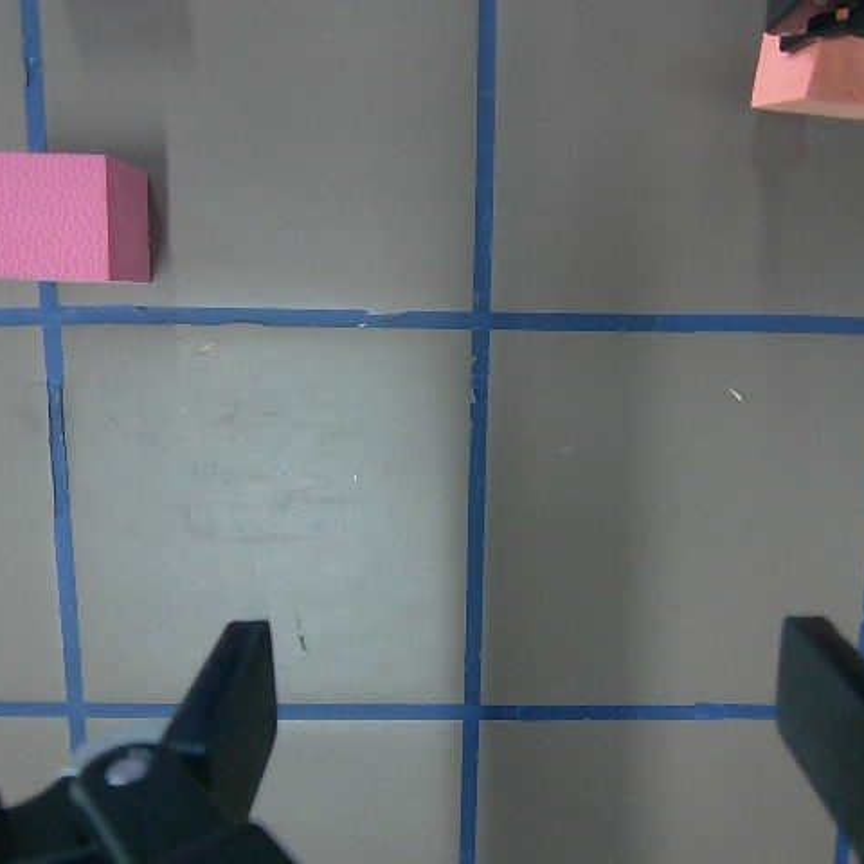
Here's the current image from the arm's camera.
in-plane offset from the gripper's centerline to the orange block at x=852, y=80 = 6.4 in right / 5.9 in up
forward reach from fingertips to the orange block at x=852, y=80 = 10.8 in
